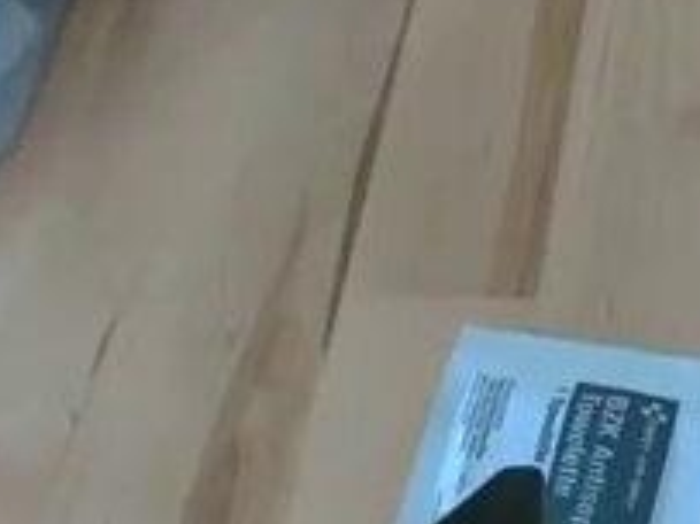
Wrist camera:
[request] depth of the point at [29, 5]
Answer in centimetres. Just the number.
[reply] 31.7
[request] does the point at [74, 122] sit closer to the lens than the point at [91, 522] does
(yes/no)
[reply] no
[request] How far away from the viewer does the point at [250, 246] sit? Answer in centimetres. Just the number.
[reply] 25.7
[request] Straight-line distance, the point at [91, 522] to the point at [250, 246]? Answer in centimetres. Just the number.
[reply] 6.7
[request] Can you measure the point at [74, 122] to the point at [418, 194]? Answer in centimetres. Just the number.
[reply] 10.4
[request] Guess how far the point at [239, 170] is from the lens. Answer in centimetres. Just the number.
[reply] 27.0
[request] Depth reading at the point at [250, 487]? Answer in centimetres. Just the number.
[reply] 22.6
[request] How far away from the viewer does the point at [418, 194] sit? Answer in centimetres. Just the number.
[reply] 24.5
